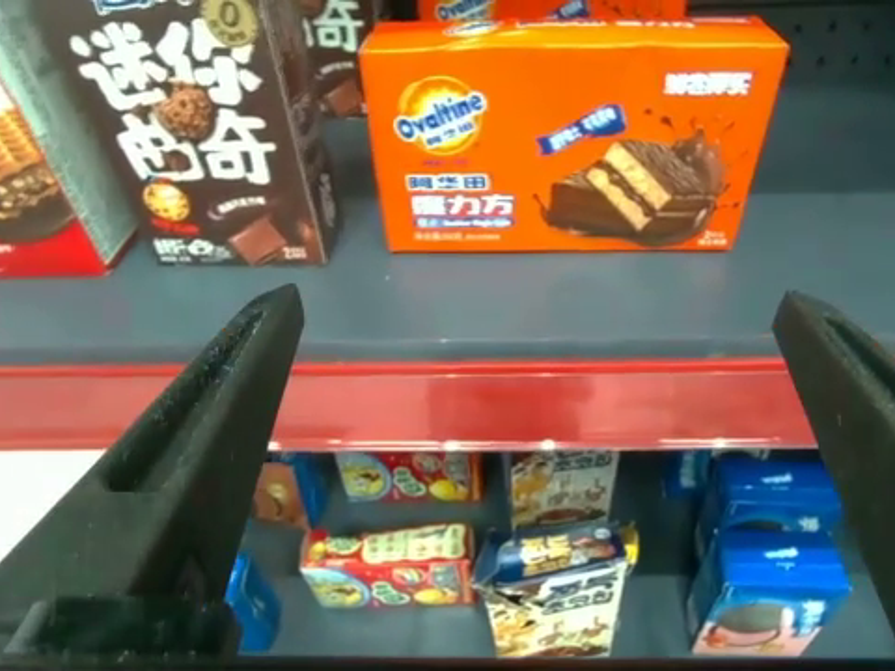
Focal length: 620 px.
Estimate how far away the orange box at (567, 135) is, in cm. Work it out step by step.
Real size ≈ 17.0 cm
Edges: (372, 137), (764, 133)
Size in pixels = √((764 − 372)² + (137 − 133)²) = 392 px
Depth = focal length × real size / size in pixels = 620 × 17.0 / 392 = 26.9 cm
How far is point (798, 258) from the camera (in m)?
0.309
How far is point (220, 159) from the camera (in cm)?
26.9
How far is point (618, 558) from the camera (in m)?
0.459
